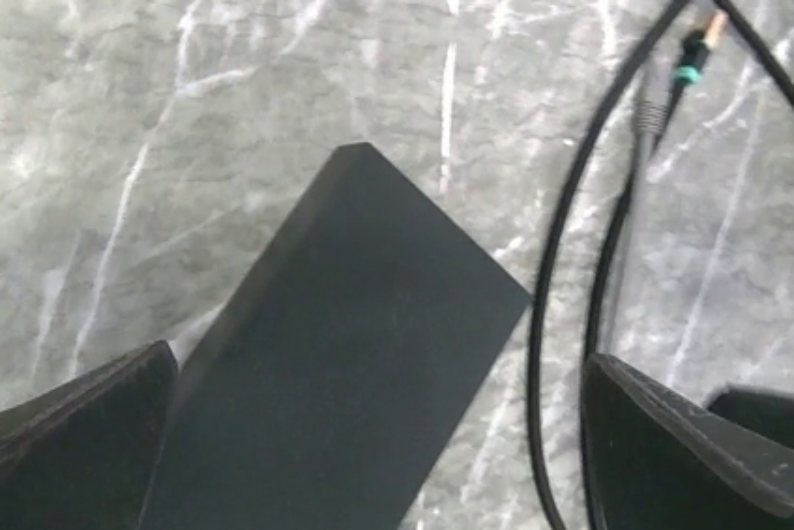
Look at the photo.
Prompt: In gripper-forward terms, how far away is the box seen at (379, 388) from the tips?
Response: Roughly 5.9 cm

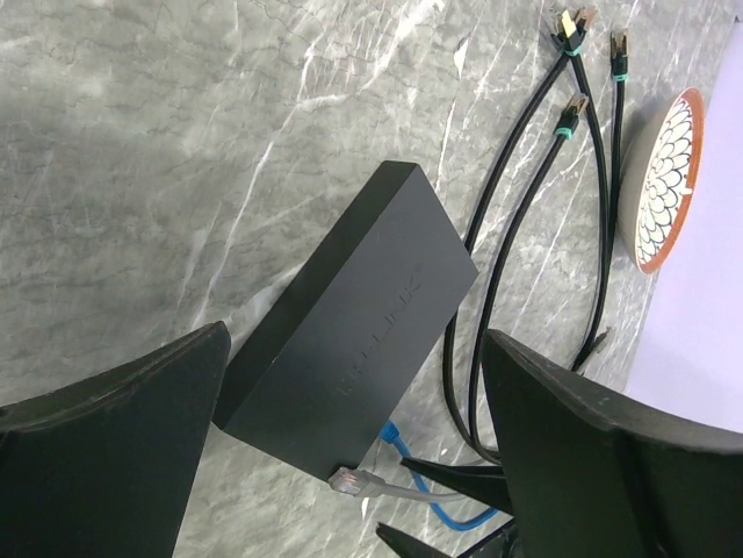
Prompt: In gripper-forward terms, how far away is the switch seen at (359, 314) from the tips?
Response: Roughly 5.3 cm

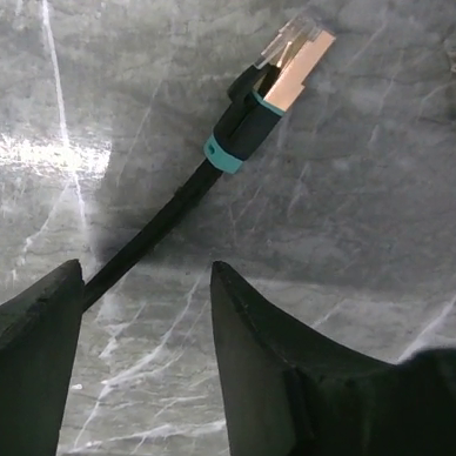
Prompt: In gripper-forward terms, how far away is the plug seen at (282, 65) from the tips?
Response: Roughly 1.8 cm

